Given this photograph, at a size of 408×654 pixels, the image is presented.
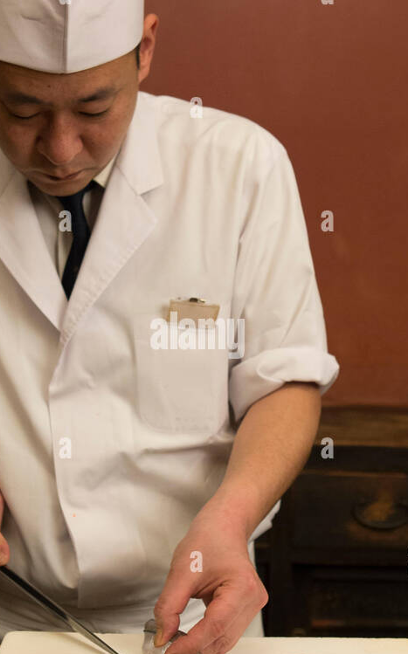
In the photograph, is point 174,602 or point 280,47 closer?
point 174,602

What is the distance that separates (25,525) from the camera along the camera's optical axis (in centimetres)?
166

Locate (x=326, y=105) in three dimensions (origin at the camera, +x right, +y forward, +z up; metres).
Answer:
(0.34, 3.10, 0.61)

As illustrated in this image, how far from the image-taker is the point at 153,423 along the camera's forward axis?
171 cm

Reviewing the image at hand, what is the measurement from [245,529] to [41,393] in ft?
1.35

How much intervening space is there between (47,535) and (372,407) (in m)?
1.65

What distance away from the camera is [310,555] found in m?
2.67

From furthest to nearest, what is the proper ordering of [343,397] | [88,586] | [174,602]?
[343,397]
[88,586]
[174,602]

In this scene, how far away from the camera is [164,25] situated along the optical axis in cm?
305

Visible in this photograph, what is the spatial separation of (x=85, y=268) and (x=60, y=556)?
0.44 metres

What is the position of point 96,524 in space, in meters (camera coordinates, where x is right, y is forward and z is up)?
(-0.16, 1.64, -0.30)

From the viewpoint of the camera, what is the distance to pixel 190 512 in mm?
1737

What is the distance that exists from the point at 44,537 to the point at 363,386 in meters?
1.67

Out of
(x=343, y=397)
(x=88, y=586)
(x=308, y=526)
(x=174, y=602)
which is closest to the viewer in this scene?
(x=174, y=602)

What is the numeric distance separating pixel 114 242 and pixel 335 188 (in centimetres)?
153

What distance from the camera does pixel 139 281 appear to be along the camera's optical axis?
1725 mm

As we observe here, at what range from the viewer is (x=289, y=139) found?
10.2ft

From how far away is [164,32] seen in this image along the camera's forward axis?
10.0 ft

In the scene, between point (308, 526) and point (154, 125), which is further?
point (308, 526)

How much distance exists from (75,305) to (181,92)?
156 centimetres

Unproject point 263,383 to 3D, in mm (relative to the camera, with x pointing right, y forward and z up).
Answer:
(90, 1683, -87)

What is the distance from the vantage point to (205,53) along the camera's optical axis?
10.1 ft

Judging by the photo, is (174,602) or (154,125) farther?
(154,125)
